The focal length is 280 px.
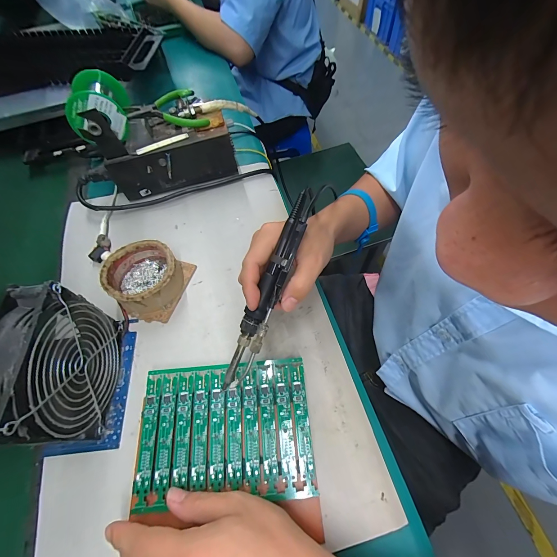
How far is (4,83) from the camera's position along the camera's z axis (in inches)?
19.25

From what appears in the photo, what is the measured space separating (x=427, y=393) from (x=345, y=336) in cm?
20.1

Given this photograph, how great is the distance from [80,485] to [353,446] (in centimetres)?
26.4

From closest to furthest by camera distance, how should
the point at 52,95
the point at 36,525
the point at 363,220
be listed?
the point at 36,525 < the point at 363,220 < the point at 52,95

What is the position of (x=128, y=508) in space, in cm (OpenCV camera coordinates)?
(-13.6, 20.8, 24.9)

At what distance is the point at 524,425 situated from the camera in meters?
0.234

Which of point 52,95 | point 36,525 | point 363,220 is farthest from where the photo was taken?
point 52,95

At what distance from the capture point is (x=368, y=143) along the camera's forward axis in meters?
1.685

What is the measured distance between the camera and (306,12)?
0.742m

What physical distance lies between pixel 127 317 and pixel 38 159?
13.61 inches

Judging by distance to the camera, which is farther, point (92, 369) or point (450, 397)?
point (450, 397)

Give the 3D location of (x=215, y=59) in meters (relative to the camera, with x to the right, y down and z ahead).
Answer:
(-0.152, -0.530, 0.667)

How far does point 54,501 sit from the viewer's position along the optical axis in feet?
0.839

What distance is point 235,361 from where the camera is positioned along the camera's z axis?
0.280 meters

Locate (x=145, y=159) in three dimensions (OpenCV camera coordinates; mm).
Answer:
(-185, -166, 384)

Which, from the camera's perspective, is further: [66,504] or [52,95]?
[52,95]

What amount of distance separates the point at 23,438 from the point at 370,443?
0.933ft

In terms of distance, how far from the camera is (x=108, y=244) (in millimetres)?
387

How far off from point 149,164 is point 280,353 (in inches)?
12.51

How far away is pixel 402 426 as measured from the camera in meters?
0.453

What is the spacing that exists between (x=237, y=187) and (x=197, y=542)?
41.3 cm

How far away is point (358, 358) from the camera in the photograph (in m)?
0.517
